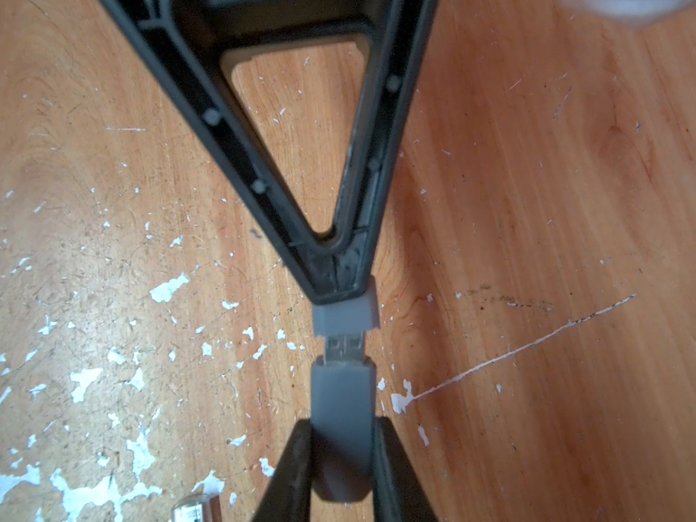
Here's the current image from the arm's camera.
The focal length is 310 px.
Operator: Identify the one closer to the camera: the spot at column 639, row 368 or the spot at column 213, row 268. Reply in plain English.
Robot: That would be the spot at column 213, row 268.
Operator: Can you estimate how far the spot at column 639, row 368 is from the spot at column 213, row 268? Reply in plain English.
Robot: It's about 27.6cm.
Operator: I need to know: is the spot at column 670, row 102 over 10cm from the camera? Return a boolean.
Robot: True
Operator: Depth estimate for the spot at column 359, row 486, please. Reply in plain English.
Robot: Its depth is about 9.5cm.
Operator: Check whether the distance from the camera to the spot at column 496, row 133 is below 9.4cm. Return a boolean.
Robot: False
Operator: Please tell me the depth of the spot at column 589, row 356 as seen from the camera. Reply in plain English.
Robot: 20.4cm from the camera.
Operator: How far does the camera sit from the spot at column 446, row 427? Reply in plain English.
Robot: 18.1cm from the camera.
